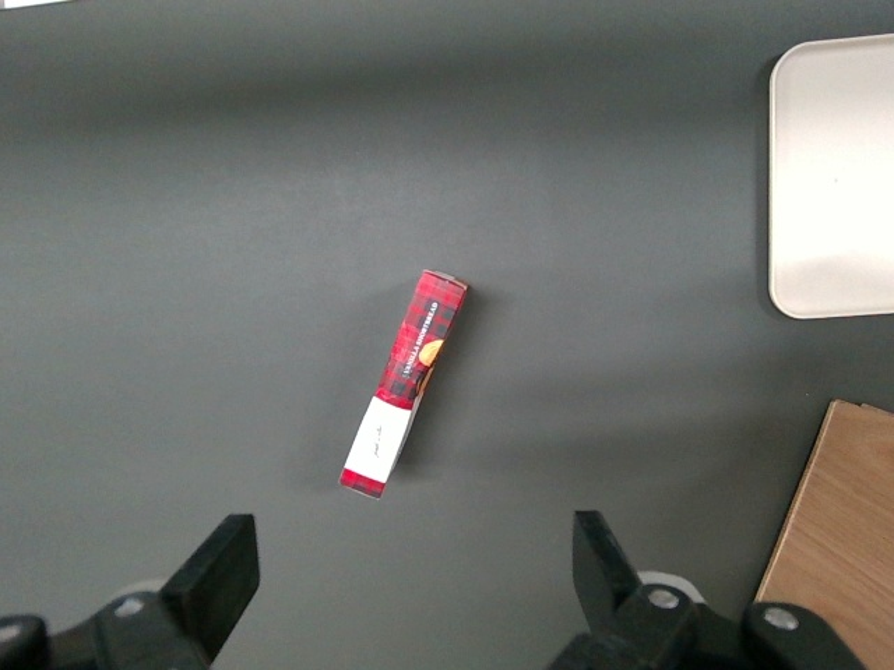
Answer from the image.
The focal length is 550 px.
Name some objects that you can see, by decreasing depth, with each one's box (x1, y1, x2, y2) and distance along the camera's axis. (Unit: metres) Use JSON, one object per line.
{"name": "white tray", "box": [770, 35, 894, 318], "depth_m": 0.515}
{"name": "red and white box", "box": [339, 271, 468, 498], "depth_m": 0.490}

